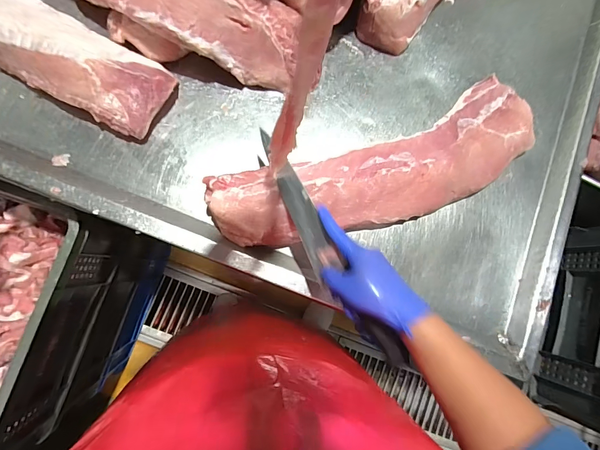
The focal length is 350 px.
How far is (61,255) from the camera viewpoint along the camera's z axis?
577mm

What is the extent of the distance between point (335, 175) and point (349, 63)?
0.245 metres

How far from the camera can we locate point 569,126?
63.5 centimetres

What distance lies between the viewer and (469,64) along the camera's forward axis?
2.110 feet

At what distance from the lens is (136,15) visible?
0.482 metres

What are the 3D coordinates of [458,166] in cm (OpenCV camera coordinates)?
(25.3, -9.4, 55.3)

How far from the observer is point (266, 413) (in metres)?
0.277

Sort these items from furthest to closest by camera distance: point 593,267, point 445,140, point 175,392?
point 593,267 → point 445,140 → point 175,392

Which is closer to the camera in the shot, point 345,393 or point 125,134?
point 345,393

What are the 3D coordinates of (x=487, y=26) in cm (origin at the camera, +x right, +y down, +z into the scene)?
(35.5, -37.6, 65.6)

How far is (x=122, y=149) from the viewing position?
1.765ft

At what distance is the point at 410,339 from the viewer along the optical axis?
0.371m

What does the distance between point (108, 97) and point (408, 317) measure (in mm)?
497

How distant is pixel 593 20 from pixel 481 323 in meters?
0.625

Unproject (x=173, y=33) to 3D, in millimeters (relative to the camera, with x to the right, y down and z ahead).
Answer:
(-182, -275, 497)

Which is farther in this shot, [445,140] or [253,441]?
[445,140]

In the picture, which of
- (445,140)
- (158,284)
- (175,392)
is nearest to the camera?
(175,392)

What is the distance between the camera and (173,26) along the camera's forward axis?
491 mm

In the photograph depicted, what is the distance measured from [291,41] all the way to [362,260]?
0.358m

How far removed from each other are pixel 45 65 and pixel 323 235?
0.452 metres

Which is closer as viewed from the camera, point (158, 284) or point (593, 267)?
point (593, 267)

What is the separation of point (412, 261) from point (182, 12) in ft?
1.691

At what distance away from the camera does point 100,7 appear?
21.49 inches
